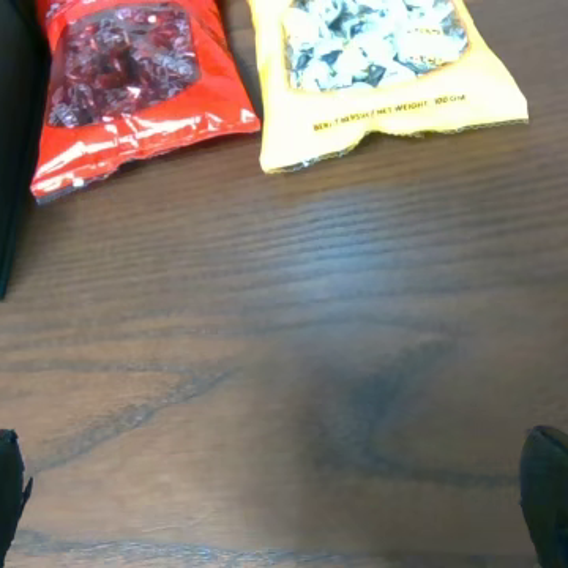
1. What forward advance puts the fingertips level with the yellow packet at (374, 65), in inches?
6.7
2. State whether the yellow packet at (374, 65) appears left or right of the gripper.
right
